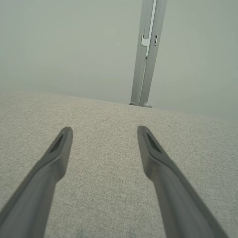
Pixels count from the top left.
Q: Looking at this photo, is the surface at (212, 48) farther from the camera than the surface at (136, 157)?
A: Yes
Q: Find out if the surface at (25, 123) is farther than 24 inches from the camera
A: No
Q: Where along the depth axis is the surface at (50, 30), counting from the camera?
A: ~23.8 inches
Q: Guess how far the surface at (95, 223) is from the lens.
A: ~6.4 inches
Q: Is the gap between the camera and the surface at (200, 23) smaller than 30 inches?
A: Yes
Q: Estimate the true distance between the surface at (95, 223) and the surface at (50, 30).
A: ~26.8 inches
